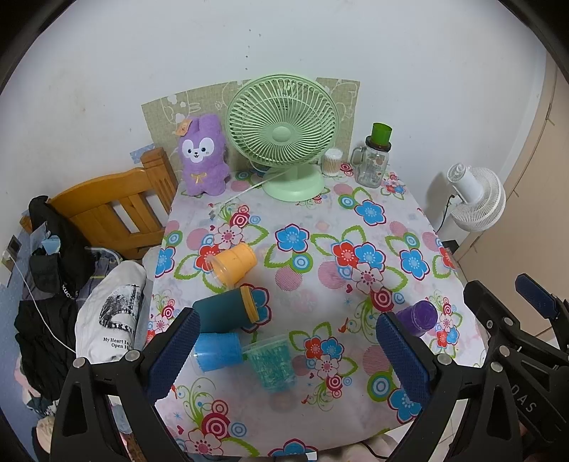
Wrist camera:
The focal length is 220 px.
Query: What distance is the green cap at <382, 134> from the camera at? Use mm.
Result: 466 mm.
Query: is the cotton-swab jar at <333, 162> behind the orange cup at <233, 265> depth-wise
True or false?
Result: True.
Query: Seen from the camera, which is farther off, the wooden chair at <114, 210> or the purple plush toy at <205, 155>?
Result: The wooden chair.
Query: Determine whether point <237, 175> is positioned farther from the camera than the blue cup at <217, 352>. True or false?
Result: True.
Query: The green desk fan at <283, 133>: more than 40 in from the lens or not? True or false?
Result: False.
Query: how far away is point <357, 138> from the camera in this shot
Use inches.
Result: 23.9 in.
